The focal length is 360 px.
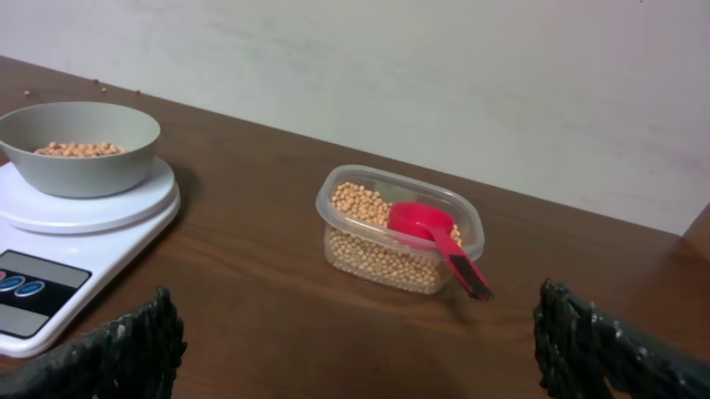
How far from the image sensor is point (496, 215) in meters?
0.524

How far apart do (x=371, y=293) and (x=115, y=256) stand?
21.8 centimetres

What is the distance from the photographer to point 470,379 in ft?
0.924

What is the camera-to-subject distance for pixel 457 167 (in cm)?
61.3

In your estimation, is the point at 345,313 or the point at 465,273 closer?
the point at 465,273

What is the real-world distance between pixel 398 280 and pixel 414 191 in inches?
4.11

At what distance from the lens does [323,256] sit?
0.370 meters

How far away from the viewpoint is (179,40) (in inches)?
22.30

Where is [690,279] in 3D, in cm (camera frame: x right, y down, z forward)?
(45.8, 11.1, 48.2)

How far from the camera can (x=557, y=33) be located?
495 mm

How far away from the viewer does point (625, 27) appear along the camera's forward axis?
480 millimetres

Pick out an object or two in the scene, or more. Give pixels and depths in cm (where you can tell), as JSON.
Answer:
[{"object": "white scale", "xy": [67, 237], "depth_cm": 28.8}, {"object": "pale bowl", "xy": [78, 146], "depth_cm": 34.1}, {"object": "clear tub", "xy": [377, 259]}, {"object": "red scoop", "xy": [438, 237], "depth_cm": 30.7}]

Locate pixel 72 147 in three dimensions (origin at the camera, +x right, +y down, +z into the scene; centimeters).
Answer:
(-26.1, -4.7, 33.3)

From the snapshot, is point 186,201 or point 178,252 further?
point 186,201

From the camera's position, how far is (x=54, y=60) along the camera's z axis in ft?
2.002

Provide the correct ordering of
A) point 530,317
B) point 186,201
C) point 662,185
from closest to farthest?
point 530,317 < point 186,201 < point 662,185

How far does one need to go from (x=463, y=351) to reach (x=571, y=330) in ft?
0.833

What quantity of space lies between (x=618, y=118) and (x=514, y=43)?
7.89 inches
